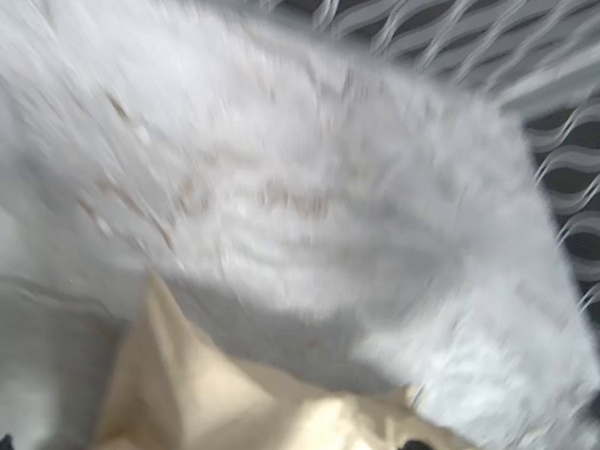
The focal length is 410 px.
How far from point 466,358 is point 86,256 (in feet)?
0.93

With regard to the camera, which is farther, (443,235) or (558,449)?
(558,449)

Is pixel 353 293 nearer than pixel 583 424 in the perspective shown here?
Yes

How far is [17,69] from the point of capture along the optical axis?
0.12 metres

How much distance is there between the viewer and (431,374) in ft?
0.93

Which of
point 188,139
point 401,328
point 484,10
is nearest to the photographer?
point 188,139

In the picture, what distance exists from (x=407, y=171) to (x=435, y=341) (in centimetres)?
11.8

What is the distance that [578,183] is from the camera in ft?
2.07

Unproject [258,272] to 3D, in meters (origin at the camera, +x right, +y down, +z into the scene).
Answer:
(-0.021, 0.020, 0.189)

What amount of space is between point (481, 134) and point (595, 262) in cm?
24.7

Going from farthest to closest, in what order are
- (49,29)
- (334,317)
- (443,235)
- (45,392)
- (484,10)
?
(484,10)
(443,235)
(334,317)
(49,29)
(45,392)

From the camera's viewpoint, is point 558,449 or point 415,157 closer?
point 415,157

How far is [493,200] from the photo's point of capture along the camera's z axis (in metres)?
0.47

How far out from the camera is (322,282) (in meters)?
0.22

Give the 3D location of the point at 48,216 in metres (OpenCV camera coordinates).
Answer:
(-0.082, -0.003, 0.121)

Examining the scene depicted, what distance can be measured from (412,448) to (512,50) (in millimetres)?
490

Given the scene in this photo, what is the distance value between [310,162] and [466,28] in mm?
260

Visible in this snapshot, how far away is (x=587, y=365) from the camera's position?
556 mm

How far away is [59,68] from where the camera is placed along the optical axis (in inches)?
5.44

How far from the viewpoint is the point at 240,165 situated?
199mm

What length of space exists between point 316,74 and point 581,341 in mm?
469

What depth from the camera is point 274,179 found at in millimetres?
216

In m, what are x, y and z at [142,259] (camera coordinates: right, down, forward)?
(-0.059, 0.012, 0.144)
